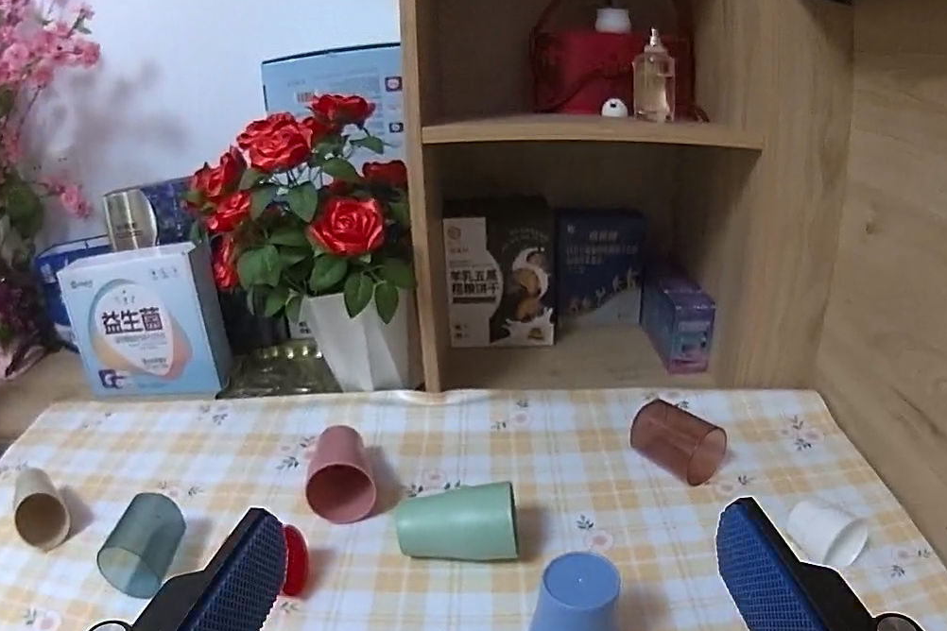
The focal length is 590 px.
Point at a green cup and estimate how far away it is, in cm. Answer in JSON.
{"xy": [459, 523], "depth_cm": 48.8}
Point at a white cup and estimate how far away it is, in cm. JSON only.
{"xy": [830, 533], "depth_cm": 44.5}
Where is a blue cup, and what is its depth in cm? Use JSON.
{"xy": [575, 622], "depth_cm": 34.8}
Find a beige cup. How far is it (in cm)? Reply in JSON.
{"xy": [41, 509], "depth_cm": 50.7}
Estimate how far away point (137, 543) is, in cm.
43.8
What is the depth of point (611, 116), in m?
0.730
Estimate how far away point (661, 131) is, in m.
0.609
